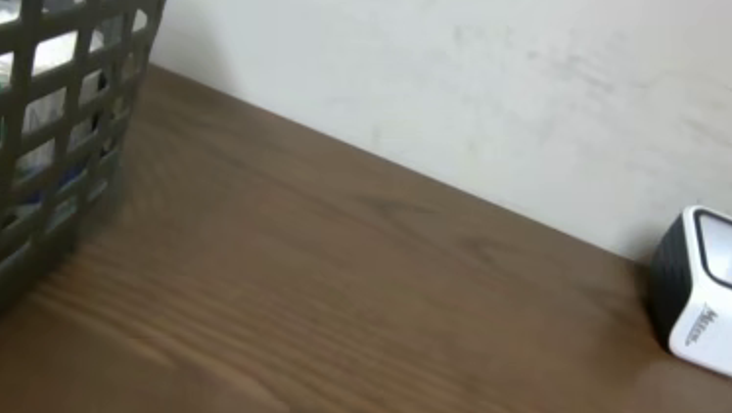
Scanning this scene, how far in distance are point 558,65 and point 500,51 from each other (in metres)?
0.052

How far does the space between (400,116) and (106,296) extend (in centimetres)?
34.0

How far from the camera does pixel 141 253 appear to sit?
0.382 metres

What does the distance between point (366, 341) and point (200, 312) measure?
99mm

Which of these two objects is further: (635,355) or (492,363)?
(635,355)

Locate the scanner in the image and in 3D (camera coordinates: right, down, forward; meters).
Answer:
(721, 292), at (0.270, 0.065, 0.469)

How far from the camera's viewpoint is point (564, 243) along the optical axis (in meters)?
0.599

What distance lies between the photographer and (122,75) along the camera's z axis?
0.295 metres

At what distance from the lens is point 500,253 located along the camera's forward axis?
539mm

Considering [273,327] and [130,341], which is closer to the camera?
[130,341]

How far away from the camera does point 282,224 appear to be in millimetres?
461

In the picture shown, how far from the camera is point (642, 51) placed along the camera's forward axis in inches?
21.25

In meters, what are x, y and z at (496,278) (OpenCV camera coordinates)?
(0.103, 0.057, 0.497)

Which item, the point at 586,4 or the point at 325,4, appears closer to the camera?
the point at 586,4

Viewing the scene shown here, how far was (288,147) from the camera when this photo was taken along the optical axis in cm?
57.1

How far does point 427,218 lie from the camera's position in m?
0.547

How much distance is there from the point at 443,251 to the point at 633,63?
23.3 centimetres

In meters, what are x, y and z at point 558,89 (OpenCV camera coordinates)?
(0.171, -0.103, 0.565)
